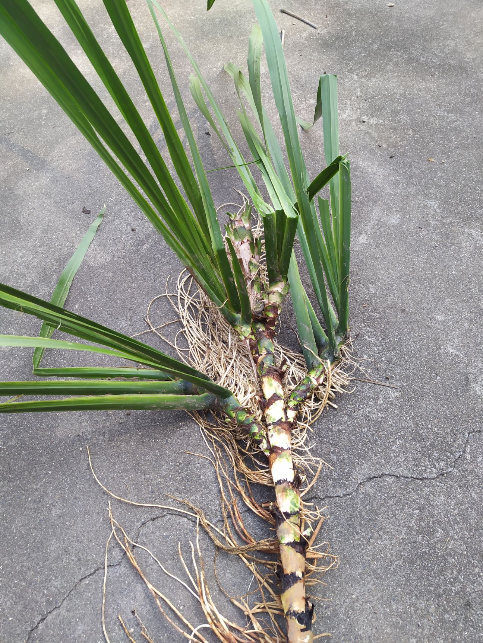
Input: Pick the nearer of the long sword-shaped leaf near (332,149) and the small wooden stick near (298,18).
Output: The long sword-shaped leaf
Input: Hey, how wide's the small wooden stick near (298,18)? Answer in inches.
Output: 0.2 inches
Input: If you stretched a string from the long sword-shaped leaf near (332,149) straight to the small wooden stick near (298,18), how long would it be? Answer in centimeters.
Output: 56.5 centimeters
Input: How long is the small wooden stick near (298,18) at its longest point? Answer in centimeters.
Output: 6.0 centimeters
